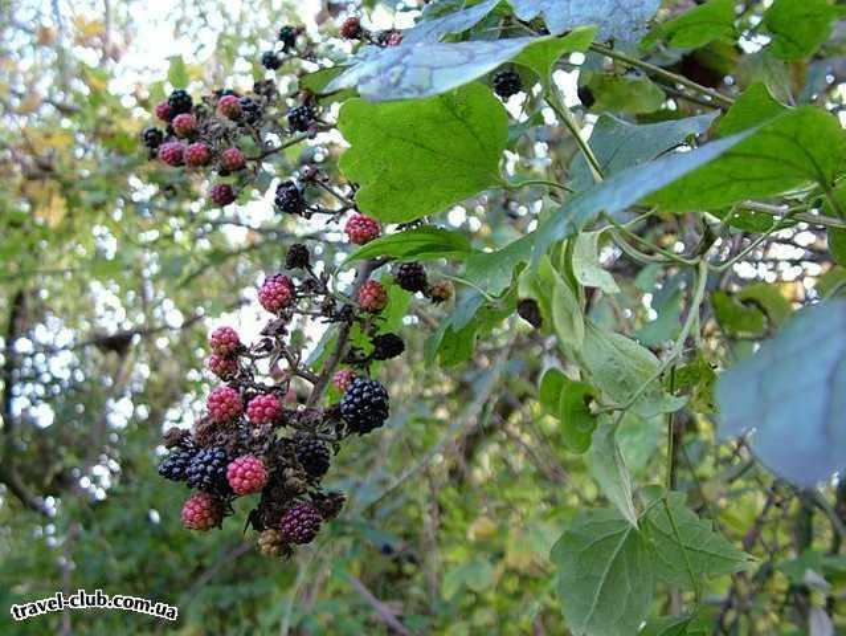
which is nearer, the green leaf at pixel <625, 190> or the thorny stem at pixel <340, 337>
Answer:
The nearer one is the green leaf.
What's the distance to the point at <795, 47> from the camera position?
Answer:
Approximately 54.2 cm.
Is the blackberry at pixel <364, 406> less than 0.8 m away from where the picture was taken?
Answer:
yes
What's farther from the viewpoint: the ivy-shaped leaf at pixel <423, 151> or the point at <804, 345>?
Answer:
That would be the ivy-shaped leaf at pixel <423, 151>.
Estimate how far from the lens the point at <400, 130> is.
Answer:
43.2 cm, roughly.
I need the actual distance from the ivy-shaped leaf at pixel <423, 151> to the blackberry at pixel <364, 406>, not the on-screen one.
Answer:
Roughly 8.3 cm.
